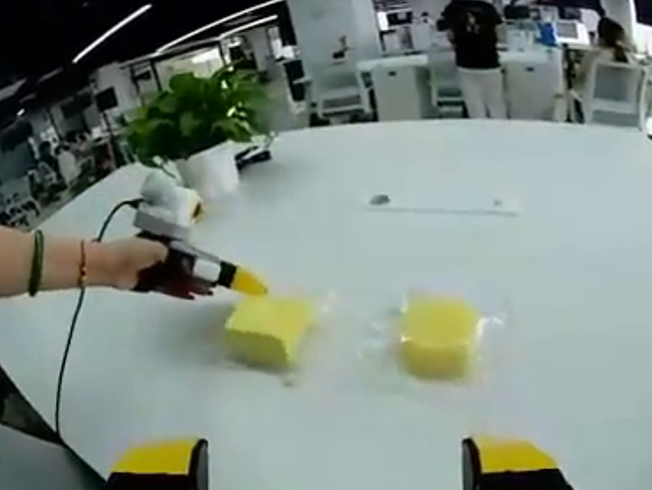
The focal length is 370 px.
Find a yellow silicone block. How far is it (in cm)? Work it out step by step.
Pixel: (439, 325)
Opposite edges: (440, 298), (440, 378)
Apparent size = 378 - 298 = 80 px
Real size ≈ 8.0 cm
Distance = focal length * real size / apparent size = 370 * 8.0 / 80 = 37.0 cm
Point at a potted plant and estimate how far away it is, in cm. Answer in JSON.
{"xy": [192, 122], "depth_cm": 70.7}
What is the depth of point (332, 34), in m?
4.508
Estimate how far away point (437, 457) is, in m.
0.278
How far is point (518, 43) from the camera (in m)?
3.843
